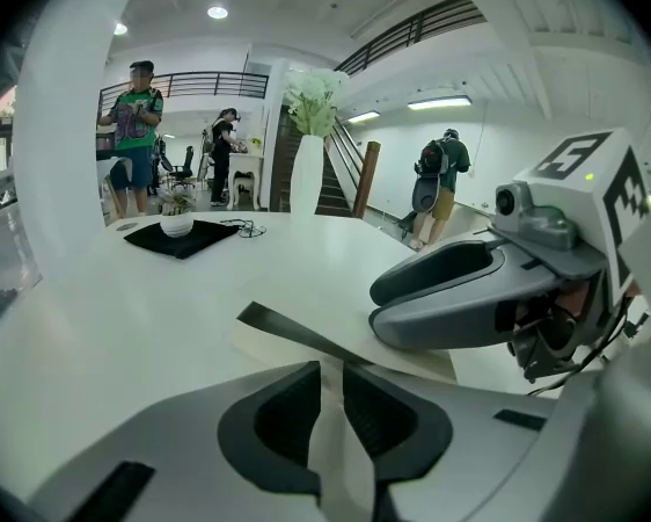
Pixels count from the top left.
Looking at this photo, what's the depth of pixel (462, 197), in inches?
88.4 inches.

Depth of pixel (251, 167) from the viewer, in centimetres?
210.8 centimetres.

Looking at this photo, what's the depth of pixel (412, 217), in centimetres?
296.6 centimetres.

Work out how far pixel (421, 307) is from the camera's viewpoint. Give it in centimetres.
7.7 centimetres.

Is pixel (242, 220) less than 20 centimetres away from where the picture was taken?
No.

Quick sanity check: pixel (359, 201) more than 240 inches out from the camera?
No.

